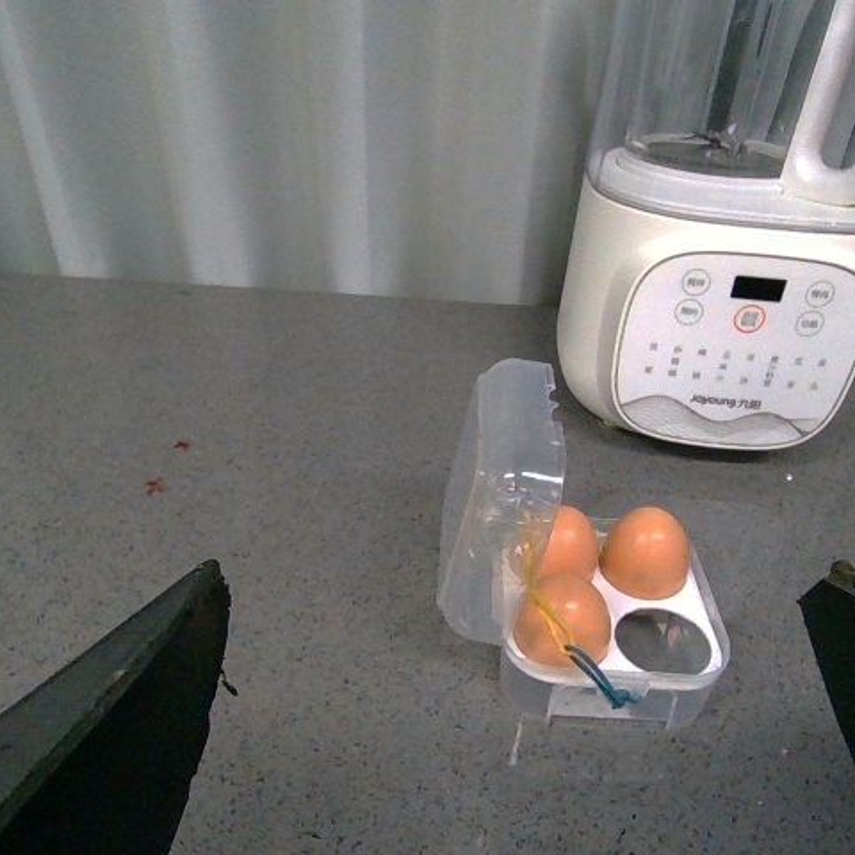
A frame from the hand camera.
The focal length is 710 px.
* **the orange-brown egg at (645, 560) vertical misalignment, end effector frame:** Down: 14 cm.
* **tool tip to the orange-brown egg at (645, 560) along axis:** 18 cm.
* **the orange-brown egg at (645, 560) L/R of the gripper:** Right.
